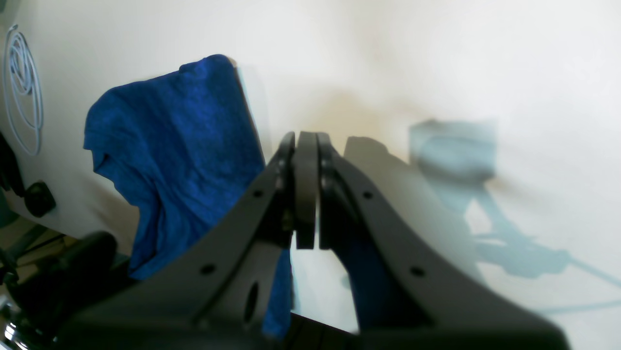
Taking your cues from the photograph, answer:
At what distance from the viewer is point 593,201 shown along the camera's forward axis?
0.127 m

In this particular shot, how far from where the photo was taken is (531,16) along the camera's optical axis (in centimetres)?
11.7

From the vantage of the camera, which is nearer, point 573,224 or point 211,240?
point 211,240

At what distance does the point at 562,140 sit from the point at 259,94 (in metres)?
0.181

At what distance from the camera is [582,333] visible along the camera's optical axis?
0.147 metres

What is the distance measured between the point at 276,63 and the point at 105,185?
344 mm

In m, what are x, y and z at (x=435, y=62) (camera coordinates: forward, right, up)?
(0.140, 0.066, 0.060)

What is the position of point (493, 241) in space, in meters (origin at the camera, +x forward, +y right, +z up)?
(0.155, 0.107, -0.039)

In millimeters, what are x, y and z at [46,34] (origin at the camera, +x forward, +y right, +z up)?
(324, -330, 175)

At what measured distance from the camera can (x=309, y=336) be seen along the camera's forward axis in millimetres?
251

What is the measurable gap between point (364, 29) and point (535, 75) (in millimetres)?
88

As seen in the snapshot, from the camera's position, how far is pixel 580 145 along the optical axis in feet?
0.404

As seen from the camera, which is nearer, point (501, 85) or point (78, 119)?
point (501, 85)

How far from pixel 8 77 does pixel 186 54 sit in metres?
0.455

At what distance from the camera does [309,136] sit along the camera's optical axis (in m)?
0.115

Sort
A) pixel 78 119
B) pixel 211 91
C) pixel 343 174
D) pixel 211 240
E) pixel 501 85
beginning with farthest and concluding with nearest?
pixel 78 119 > pixel 211 91 > pixel 501 85 > pixel 343 174 > pixel 211 240

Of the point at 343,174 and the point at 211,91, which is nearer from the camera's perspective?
the point at 343,174

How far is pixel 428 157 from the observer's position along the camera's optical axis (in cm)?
15.8

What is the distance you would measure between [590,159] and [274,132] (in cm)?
18.1

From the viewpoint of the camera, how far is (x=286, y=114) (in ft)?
0.638

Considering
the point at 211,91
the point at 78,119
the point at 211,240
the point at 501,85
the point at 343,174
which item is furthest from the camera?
the point at 78,119

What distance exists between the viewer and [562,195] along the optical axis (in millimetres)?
132

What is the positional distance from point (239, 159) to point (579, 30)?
0.659 ft
